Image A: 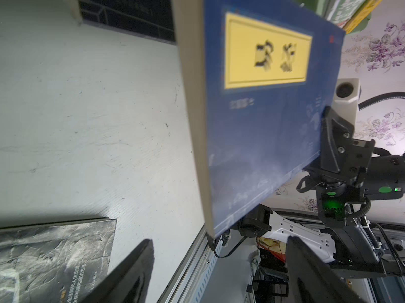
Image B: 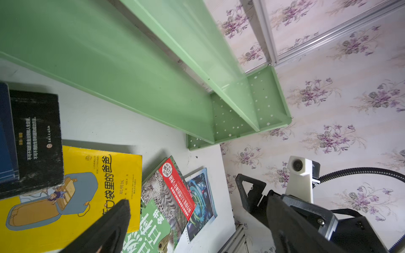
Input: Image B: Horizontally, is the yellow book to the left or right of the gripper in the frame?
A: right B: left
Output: B: left
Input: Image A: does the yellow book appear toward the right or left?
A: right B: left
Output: A: right
